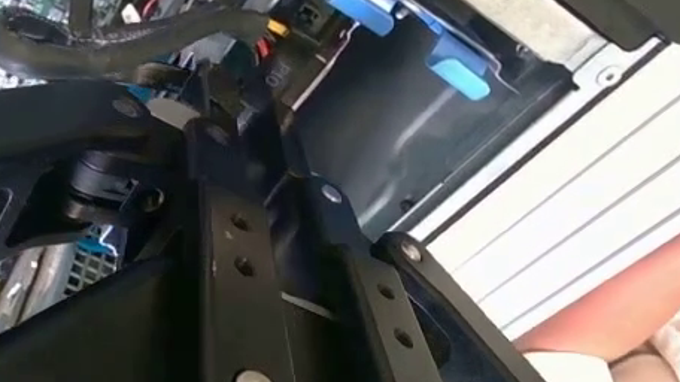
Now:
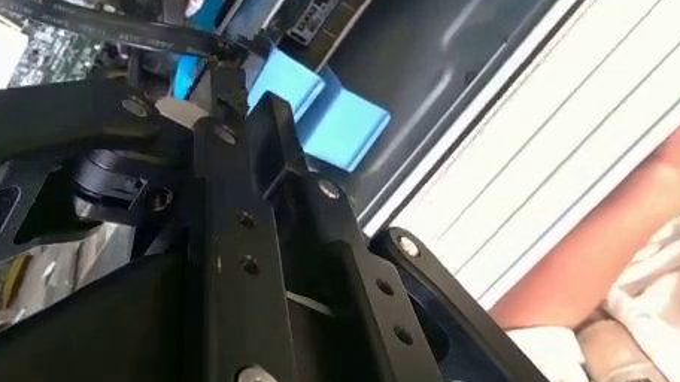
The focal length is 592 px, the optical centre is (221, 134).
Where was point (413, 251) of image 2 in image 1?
on the gripper
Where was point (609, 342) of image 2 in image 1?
[647, 379]
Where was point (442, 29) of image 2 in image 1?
[399, 128]
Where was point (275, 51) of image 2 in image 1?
hidden
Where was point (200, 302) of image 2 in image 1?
on the gripper
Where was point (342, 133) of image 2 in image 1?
hidden
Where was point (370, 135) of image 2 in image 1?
hidden
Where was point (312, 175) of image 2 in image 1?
on the gripper
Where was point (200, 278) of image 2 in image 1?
on the gripper
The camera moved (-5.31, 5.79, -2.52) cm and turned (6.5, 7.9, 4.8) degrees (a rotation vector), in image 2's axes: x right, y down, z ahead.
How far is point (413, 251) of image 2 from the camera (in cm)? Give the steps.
Match in image 1: it moves with the camera, so can't triangulate
Estimated depth ≈ 11.4 cm
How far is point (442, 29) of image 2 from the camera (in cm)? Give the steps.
Match in image 1: (399, 128)
Lens distortion: small
Without the rotation = (399, 128) rotated by (-6.5, -7.9, -4.8) degrees = (315, 183)
Disparity in y = 183 - 29 = 154 px
Pixels from centre = 183 - 134 = 49 px
Depth = (focal length · move down - pixels from centre · move ahead) / disparity = (592 · 5.79 - 49 · (-2.52)) / 154 = (3427.68 - (-123.48)) / 154 = 3551.16 / 154 = 23.1 cm
